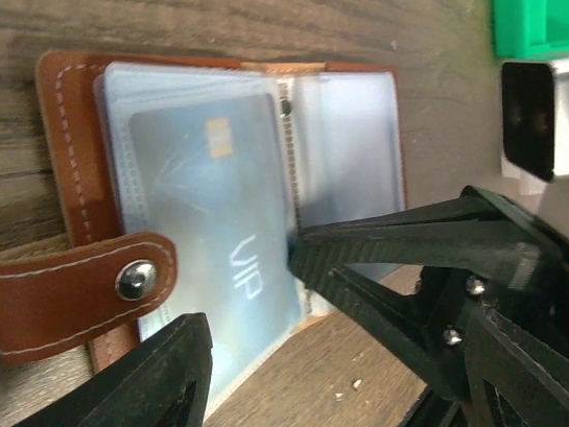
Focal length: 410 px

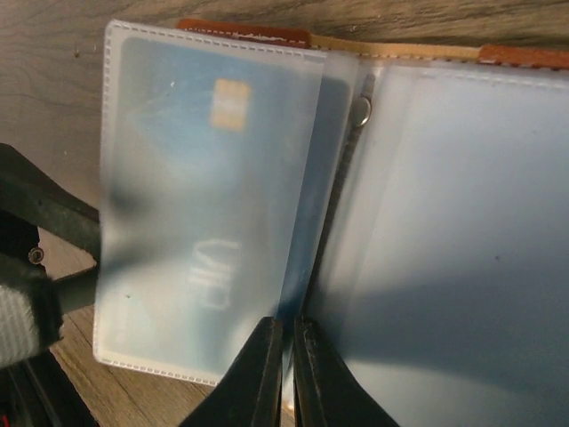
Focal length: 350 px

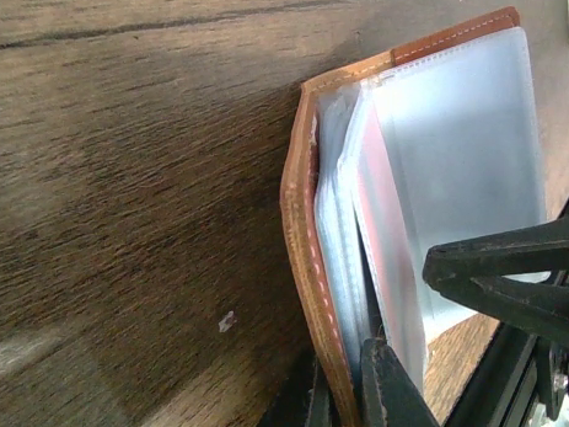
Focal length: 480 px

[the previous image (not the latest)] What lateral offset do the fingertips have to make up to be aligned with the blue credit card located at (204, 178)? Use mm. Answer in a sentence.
With respect to the gripper tips, the lateral displacement of the blue credit card located at (204, 178) is 21 millimeters to the left.

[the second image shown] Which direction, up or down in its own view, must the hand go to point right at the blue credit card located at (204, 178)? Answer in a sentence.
To be aimed dead at the blue credit card located at (204, 178), I should move in my camera view up.

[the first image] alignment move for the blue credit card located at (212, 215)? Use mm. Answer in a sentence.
To center the blue credit card located at (212, 215) on the tool axis, the gripper moves 36 millimeters to the left and 15 millimeters up.

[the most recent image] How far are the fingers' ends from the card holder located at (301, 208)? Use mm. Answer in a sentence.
From the fingertips, the distance to the card holder located at (301, 208) comes to 37 millimeters.

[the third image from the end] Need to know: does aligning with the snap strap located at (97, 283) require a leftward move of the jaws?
yes

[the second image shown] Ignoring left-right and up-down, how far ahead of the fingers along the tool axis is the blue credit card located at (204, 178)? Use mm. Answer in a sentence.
Depth-wise, along the approach, the blue credit card located at (204, 178) lies in front of the fingers by 9 millimeters.

